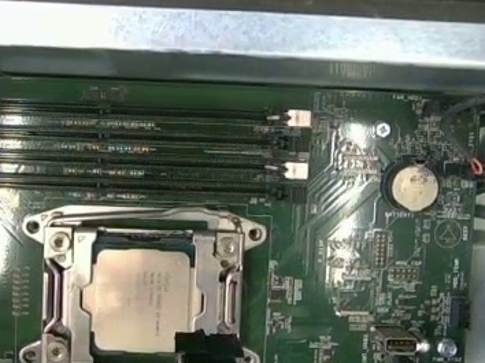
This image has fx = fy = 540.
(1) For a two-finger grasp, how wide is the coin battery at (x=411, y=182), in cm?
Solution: roughly 2.4 cm
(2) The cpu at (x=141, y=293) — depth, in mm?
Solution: roughly 226 mm
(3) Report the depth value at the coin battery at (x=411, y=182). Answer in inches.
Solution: roughly 9.1 in
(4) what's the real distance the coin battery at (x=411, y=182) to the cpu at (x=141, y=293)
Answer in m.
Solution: roughly 0.124 m
